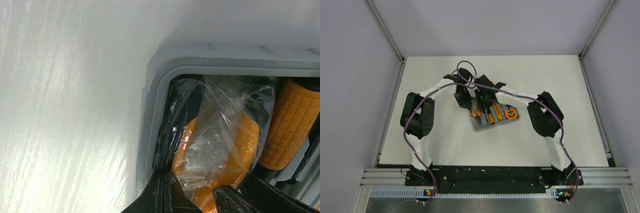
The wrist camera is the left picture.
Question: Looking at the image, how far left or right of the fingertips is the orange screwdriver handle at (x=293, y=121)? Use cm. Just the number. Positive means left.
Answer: -6.1

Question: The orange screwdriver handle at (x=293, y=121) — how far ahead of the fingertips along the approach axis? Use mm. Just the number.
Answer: 14

